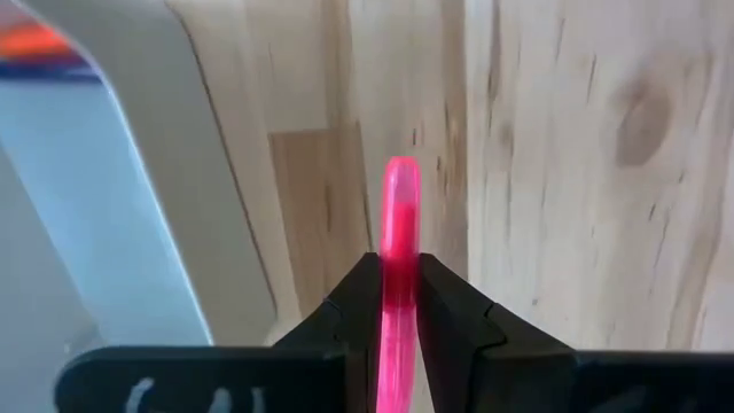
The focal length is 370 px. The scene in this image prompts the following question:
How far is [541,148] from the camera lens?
14.9cm

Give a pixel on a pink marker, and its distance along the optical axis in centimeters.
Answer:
[399,230], 9.9 centimeters

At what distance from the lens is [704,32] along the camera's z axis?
0.13m

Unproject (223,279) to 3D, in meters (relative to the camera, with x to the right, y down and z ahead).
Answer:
(-0.061, 0.029, 0.154)

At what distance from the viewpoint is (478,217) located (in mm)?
164

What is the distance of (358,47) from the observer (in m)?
0.15

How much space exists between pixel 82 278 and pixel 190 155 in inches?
5.25

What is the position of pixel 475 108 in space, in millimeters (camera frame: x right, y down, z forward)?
(42, -41, 149)

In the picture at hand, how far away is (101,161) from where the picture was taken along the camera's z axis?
0.611ft

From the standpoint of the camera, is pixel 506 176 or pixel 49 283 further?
pixel 49 283

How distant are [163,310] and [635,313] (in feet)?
0.80

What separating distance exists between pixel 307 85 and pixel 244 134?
0.04 meters

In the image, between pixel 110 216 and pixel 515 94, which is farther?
pixel 110 216

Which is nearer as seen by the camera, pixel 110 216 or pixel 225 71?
pixel 225 71

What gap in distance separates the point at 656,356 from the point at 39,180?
25.9cm

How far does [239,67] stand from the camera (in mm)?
161

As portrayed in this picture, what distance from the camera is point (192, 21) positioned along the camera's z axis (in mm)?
159

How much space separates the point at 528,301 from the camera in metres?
0.17
